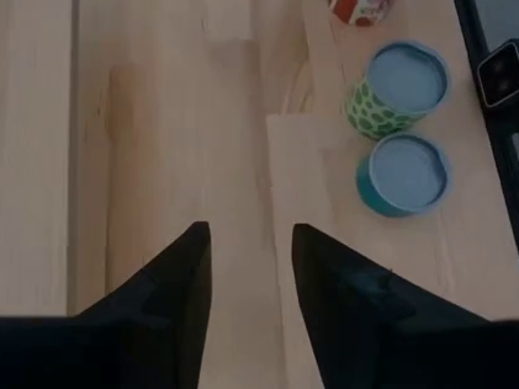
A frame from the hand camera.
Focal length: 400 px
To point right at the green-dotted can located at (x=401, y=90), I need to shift 12.6 centimeters to the right and 1.3 centimeters up.
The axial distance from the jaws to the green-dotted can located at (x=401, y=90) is 21.3 centimeters.
